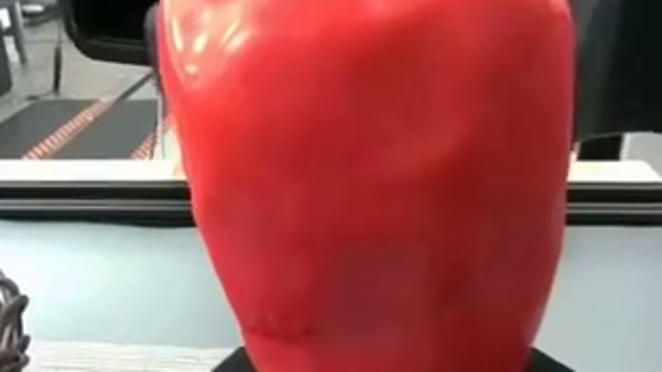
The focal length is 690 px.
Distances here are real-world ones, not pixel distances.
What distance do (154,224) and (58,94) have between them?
3720mm

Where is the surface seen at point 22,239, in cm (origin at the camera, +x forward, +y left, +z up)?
(57.6, 26.2, -4.5)

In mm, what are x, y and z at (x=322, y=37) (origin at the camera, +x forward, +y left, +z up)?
(56, 1, 12)

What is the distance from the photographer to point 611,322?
1.463 feet

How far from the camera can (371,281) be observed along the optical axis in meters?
0.064

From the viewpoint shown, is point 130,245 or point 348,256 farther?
point 130,245

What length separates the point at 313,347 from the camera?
70 mm

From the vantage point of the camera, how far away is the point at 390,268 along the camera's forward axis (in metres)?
0.063

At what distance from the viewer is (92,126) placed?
3.436 metres

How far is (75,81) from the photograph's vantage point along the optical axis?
424.2cm

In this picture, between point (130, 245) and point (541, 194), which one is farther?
point (130, 245)

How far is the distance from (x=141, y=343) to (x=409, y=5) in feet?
1.363

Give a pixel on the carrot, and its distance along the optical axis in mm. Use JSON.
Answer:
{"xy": [367, 198], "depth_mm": 60}

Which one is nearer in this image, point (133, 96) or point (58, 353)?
point (58, 353)

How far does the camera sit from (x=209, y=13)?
63 mm

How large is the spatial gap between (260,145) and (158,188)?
597mm

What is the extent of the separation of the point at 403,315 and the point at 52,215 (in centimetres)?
60.5

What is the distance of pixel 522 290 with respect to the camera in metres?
0.069
